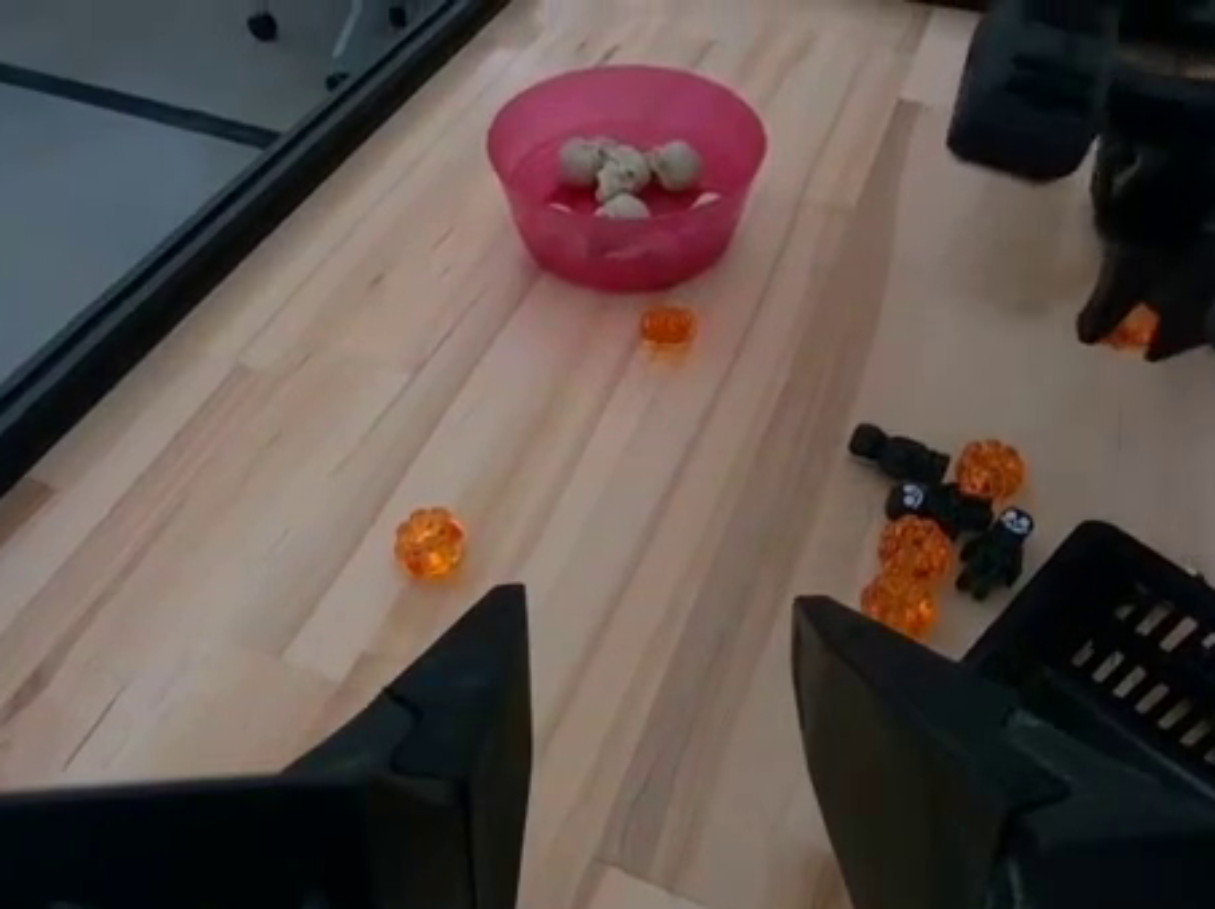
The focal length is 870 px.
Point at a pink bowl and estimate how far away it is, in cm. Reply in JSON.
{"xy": [639, 105], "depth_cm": 40.5}
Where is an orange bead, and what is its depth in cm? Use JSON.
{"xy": [430, 532], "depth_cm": 28.8}
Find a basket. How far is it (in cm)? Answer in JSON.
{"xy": [1151, 669], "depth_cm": 24.3}
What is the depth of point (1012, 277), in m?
0.378
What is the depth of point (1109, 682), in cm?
25.4
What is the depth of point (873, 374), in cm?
34.5
